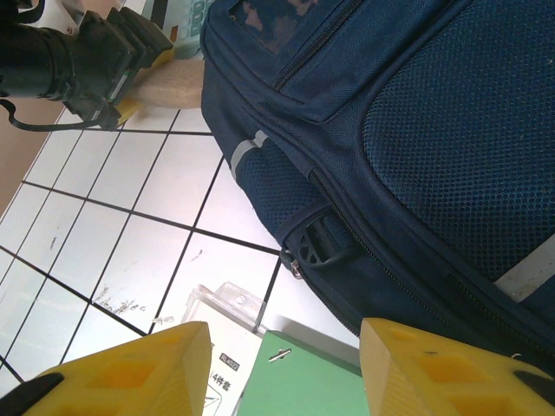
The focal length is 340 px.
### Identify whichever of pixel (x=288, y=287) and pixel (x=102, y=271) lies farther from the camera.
pixel (x=102, y=271)

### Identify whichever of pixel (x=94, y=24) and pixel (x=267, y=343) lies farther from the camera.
pixel (x=94, y=24)

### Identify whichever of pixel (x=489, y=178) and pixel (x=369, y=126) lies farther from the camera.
pixel (x=369, y=126)

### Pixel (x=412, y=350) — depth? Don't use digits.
seventy-one millimetres

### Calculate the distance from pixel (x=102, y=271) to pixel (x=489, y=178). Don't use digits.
three hundred fifty-five millimetres

